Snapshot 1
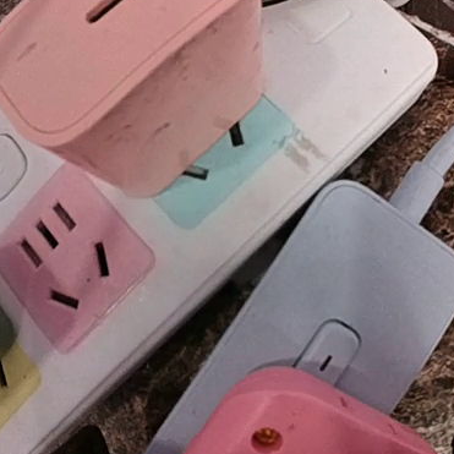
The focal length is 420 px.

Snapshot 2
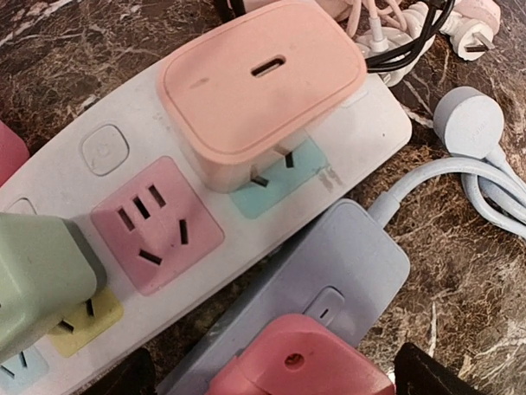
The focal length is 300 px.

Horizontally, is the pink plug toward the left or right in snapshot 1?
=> right
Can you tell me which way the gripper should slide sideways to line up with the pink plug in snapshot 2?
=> left
